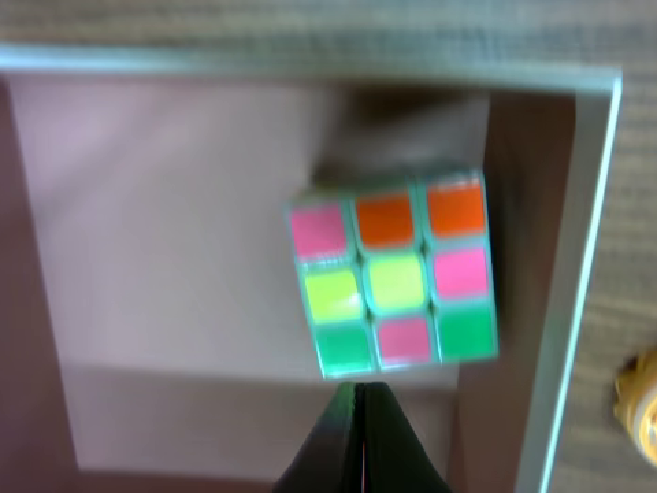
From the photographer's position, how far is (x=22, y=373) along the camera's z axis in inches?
7.60

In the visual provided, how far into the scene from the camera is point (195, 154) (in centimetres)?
18.1

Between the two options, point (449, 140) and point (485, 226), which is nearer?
point (485, 226)

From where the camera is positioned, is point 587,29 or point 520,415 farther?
point 587,29

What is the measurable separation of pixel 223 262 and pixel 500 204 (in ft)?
0.377

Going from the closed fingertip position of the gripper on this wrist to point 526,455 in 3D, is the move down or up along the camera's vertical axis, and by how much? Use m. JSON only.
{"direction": "down", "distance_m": 0.019}

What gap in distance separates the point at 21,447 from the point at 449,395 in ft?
0.612

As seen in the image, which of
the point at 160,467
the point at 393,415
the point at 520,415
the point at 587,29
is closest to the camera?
the point at 393,415

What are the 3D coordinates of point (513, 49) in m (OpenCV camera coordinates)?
(0.069, -0.072, 0.159)

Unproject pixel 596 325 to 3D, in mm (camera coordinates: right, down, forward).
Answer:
(116, 34, 185)

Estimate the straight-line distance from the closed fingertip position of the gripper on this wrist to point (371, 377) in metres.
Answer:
0.112

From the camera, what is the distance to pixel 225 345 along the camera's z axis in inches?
8.08

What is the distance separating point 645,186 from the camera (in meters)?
0.167

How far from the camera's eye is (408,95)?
0.167 metres

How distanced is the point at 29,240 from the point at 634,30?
25.2 cm

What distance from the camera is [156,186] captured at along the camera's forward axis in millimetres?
187

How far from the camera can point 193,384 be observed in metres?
0.213

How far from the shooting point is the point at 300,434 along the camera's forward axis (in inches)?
8.47

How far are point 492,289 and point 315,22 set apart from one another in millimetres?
114

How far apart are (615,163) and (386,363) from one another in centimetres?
12.0

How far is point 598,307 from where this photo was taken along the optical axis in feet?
0.599

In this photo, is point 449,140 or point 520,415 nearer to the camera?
point 520,415

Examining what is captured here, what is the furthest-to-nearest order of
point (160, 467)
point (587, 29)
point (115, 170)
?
1. point (160, 467)
2. point (115, 170)
3. point (587, 29)

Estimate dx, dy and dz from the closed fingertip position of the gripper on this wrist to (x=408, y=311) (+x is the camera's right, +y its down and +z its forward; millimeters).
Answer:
(18, -15, 37)

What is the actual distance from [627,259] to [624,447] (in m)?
0.095

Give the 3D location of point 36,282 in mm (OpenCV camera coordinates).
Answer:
(-126, 16, 199)

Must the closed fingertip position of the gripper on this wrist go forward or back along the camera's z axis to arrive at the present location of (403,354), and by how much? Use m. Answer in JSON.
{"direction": "forward", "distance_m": 0.041}
